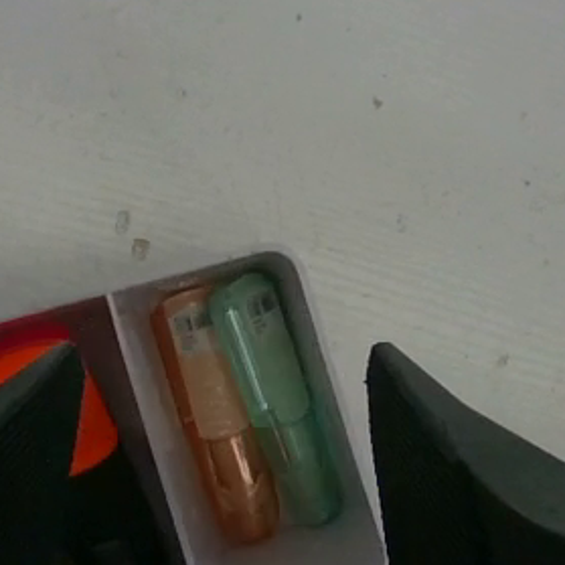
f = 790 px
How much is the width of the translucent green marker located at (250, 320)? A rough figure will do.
Roughly 18 millimetres
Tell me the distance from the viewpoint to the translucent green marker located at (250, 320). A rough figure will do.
Roughly 212 millimetres
